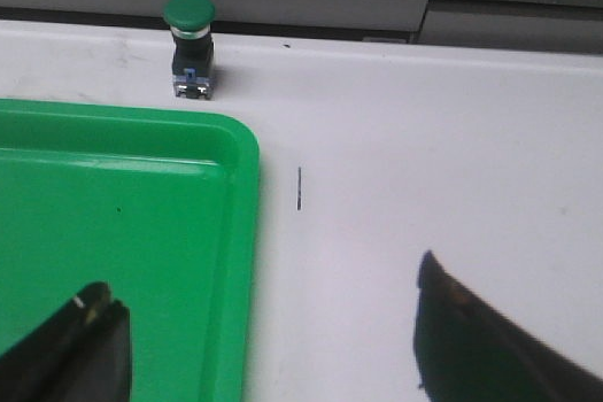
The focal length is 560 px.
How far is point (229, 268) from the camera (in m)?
0.330
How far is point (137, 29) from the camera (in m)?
0.509
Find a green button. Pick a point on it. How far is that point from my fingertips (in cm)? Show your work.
Where the fingertips would meet: pixel (271, 319), depth ≈ 11.7 cm
Green button: pixel (187, 12), depth ≈ 40.9 cm
Forward = object depth - fingertip depth = 40.9 - 11.7 = 29.2 cm
Right of the fingertips ≈ -5.3 cm
Down from the fingertips ≈ -14.2 cm
Total distance = √(forward² + right² + down²) = √(29.2² + (-5.3)² + (-14.2)²) = 32.9 cm
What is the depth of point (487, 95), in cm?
47.1
